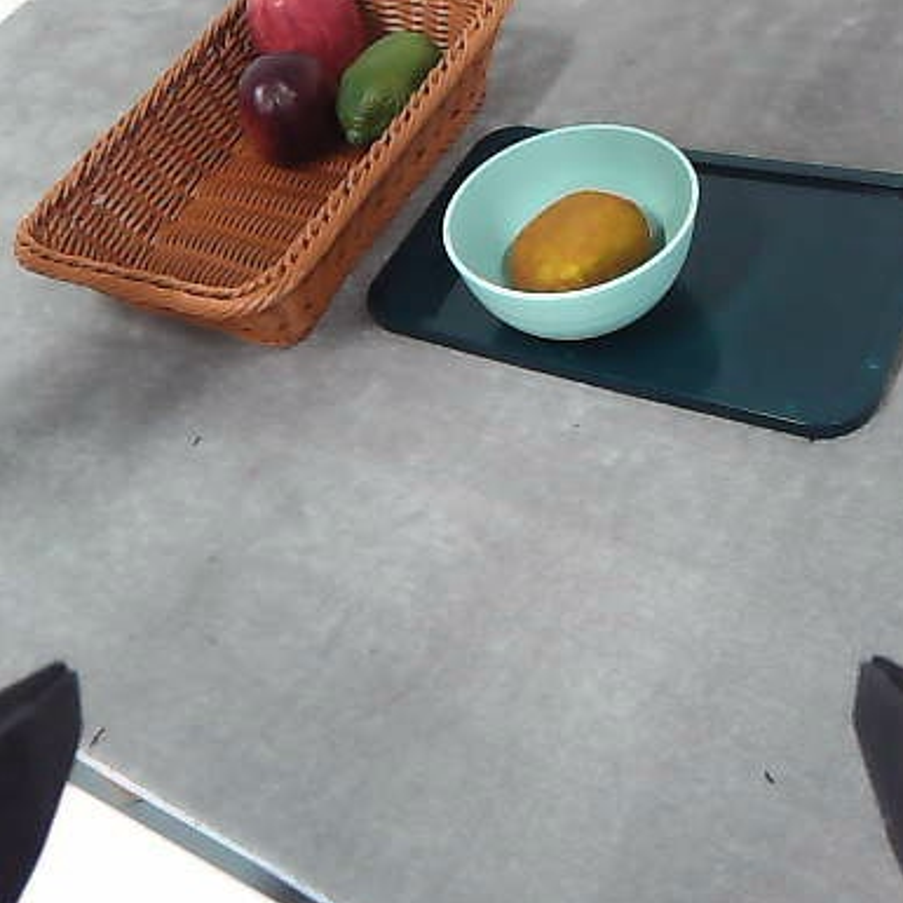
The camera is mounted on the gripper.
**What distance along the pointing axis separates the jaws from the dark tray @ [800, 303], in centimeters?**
About 38.0 cm.

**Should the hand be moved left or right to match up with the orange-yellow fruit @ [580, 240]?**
Right.

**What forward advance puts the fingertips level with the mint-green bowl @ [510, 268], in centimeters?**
About 41.2 cm.

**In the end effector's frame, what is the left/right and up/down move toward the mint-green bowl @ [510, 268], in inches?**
Right: 0.8 in / down: 1.5 in.

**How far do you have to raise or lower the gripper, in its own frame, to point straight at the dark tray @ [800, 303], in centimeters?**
Down: 4.8 cm.

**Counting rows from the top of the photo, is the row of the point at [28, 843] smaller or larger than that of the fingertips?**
Larger.

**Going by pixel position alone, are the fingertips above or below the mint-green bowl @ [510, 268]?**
Below.

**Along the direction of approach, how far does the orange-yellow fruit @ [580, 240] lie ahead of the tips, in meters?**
About 0.390 m.

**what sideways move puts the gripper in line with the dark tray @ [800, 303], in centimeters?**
Right: 15.6 cm.

